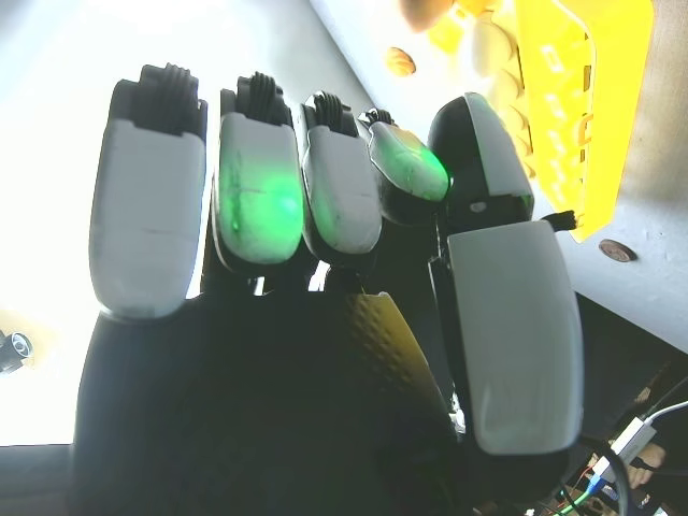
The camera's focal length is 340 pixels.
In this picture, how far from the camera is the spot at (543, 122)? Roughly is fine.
~28 cm.
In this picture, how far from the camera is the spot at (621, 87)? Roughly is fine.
~23 cm.
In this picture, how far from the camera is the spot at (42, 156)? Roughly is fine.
~34 cm.
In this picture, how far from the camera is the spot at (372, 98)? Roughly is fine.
~57 cm.
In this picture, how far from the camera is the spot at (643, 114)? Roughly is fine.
~26 cm.
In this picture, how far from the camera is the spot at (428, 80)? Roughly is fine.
~41 cm.
